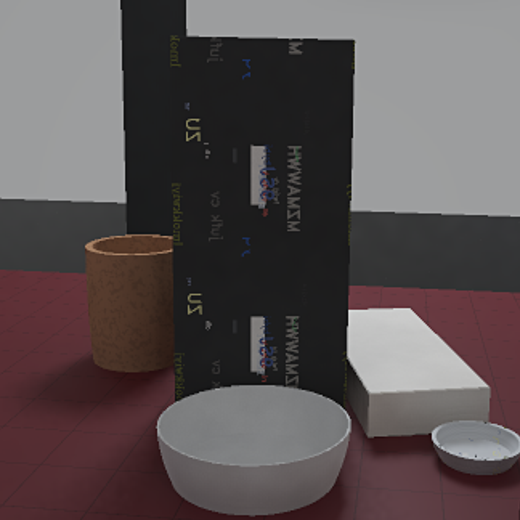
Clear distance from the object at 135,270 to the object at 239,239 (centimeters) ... 5
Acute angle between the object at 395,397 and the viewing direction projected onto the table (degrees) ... 6
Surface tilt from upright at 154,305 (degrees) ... 1
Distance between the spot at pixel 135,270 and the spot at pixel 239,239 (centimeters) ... 13
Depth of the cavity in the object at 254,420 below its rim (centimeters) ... 3
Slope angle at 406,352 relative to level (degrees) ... 0
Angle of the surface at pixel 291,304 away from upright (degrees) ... 0
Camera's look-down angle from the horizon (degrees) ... 13
